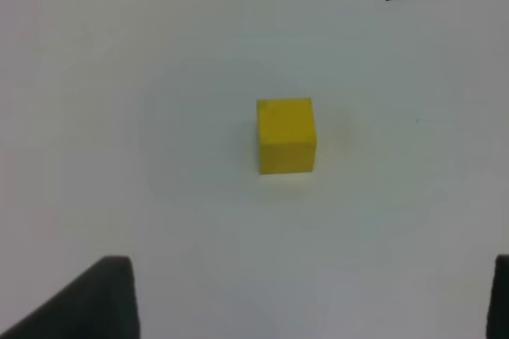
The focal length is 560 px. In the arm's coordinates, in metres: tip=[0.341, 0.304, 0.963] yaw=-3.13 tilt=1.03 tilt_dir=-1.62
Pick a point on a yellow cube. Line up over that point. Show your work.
Yellow cube: pixel (287, 134)
Where the gripper would land: below the picture
Error right in the picture ≈ 0.006 m
Error up in the picture ≈ 0.176 m
Picture right, in the arm's axes = (cos(yaw), sin(yaw)) = (cos(-3.13), sin(-3.13)) = (-1.000, -0.012)
Picture up, in the arm's axes = (-sin(yaw), cos(yaw)) = (0.012, -1.000)
Move = error right × picture right + error up × picture up = 0.006 × (-1.000, -0.012) + 0.176 × (0.012, -1.000) = (-0.004, -0.176) m
New position = tip + move = (0.341, 0.304) + (-0.004, -0.176) = (0.337, 0.128) m
Length of the move = √((-0.004)² + (-0.176)²) = 0.176 m
Lined up before the move (within 0.02 m)? 0.176 ≥ 0.02, so no
